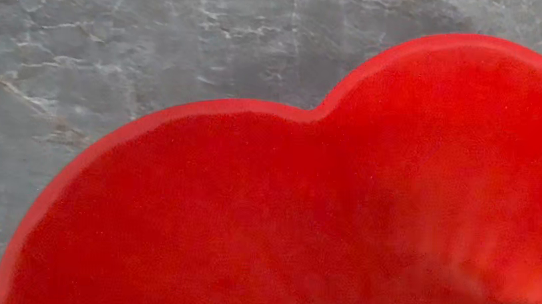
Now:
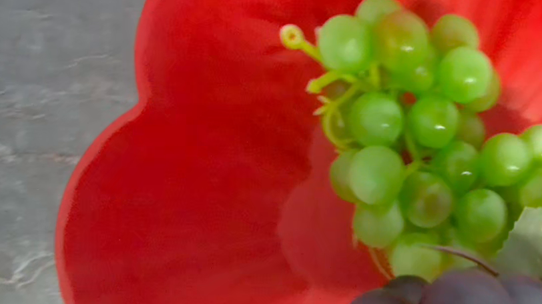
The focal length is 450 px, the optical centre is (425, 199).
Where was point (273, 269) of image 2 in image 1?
out of view
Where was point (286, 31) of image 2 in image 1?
moved
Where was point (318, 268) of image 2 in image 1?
out of view
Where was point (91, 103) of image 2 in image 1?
out of view
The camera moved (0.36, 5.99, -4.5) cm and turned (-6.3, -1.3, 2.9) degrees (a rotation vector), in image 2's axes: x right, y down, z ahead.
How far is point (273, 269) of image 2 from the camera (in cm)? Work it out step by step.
In image 1: out of view, so can't triangulate
Estimated depth ≈ 19.7 cm
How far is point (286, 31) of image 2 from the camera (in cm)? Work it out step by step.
In image 1: it moved, so can't triangulate
Estimated depth ≈ 15.0 cm
